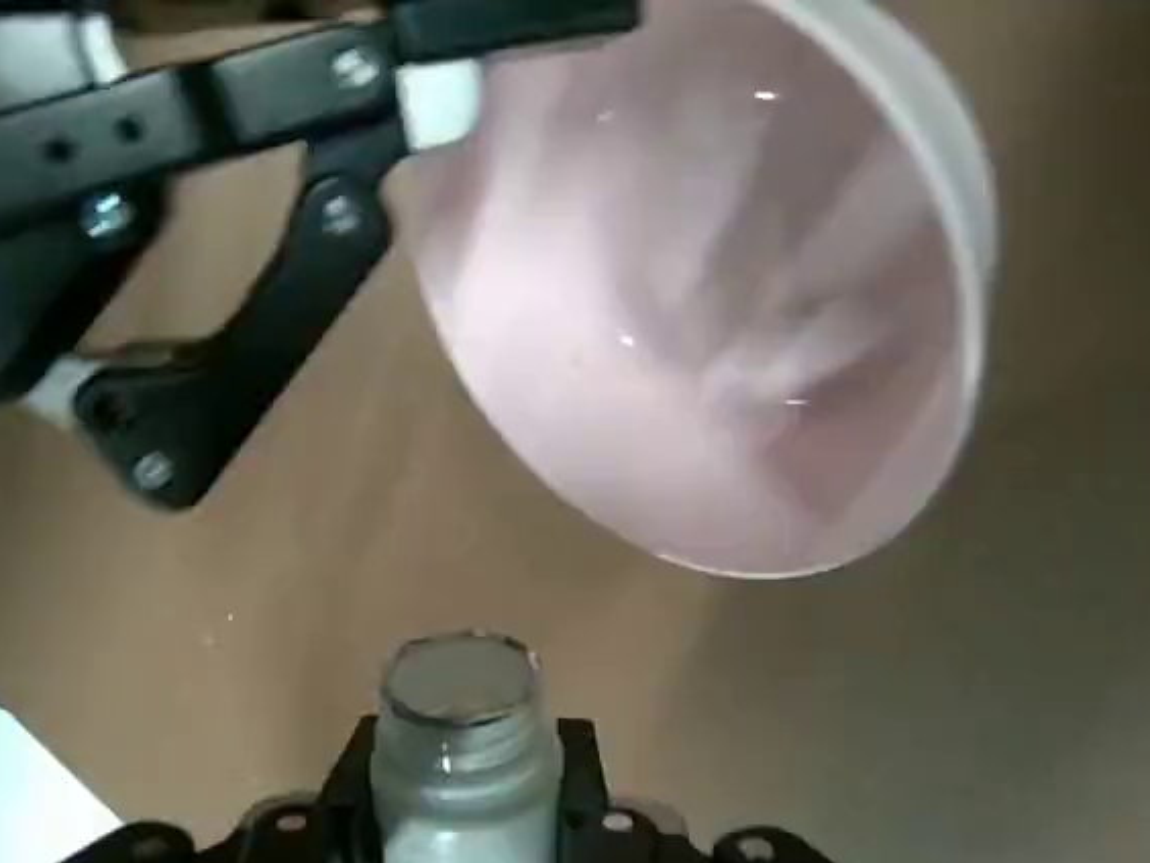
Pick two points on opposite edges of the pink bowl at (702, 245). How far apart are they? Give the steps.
True span: about 11.8 cm
Opposite edges: (472, 391), (989, 187)
Span in the image = sqrt((989 - 472)^2 + (391 - 187)^2) = 556 px
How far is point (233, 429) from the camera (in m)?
0.137
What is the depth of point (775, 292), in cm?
21.8
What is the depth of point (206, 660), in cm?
47.4
